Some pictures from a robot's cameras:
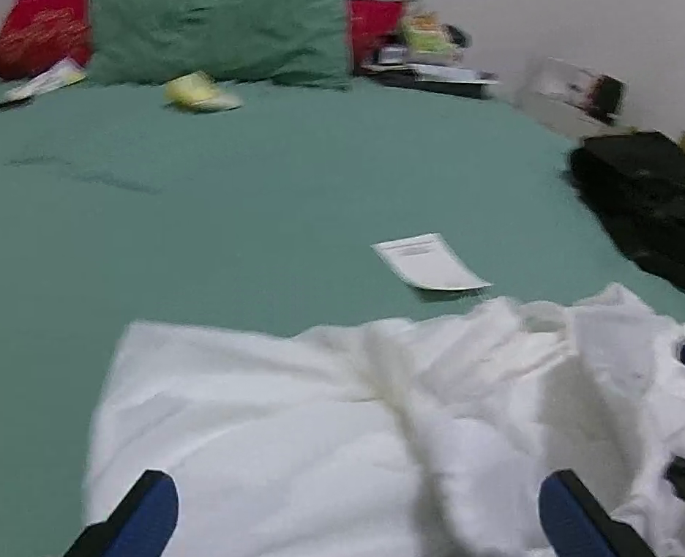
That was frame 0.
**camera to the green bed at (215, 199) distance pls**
42.7 centimetres.

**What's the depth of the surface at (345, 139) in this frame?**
63.6 centimetres.

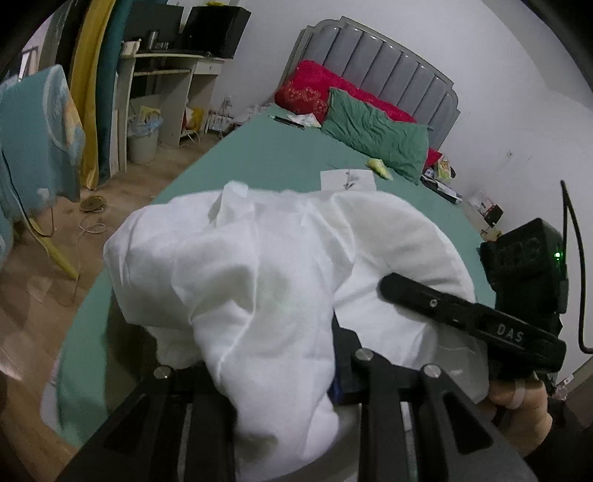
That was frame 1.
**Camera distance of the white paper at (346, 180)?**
24.2 centimetres.

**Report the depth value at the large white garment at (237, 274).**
7.4 centimetres.

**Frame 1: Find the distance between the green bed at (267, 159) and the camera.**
60.8 centimetres.

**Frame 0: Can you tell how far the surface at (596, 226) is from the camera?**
56.7 centimetres.

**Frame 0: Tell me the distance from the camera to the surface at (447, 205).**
50.2 centimetres.

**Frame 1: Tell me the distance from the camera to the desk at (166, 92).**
108.5 centimetres.

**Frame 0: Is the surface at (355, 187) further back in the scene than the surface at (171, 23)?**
No.

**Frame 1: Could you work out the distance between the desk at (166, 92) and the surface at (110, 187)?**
78.1 centimetres.

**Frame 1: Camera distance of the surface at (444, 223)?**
89.1 centimetres.

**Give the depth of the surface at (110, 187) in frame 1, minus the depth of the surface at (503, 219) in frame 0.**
37.0 centimetres.

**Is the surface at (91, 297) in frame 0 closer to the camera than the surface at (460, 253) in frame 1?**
Yes.

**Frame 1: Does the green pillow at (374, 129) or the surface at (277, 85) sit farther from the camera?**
The surface at (277, 85).

